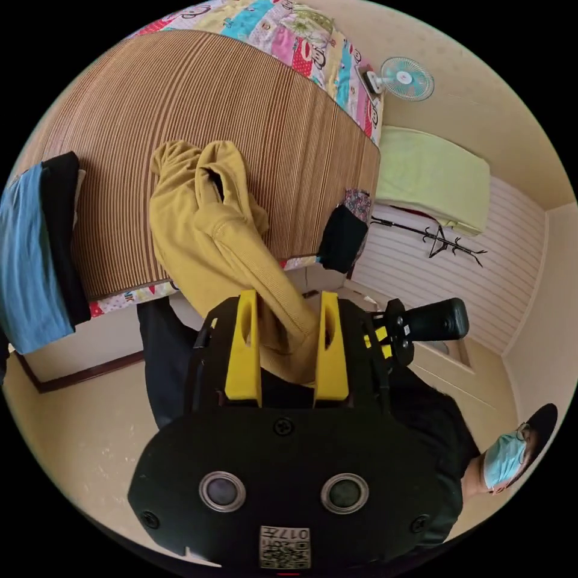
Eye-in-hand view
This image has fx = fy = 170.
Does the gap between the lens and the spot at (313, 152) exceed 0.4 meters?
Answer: yes
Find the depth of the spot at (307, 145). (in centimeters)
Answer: ~58.3 centimeters
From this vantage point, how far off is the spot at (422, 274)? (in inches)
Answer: ~92.2 inches
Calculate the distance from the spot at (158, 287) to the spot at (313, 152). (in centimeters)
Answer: ~85.2 centimeters
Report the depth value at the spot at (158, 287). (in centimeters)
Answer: ~43.8 centimeters
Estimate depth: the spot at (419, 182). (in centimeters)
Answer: ~154.8 centimeters
